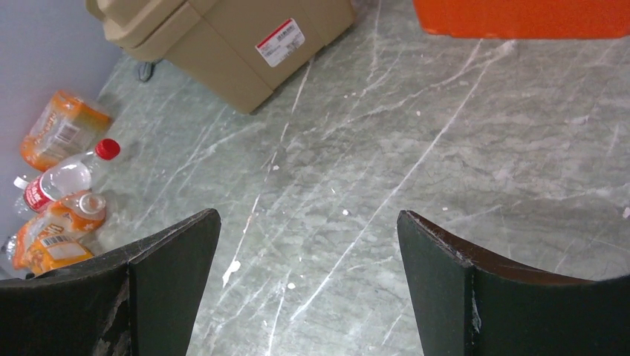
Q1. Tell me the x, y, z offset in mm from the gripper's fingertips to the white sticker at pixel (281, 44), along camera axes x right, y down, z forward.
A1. (-42, -177, 235)

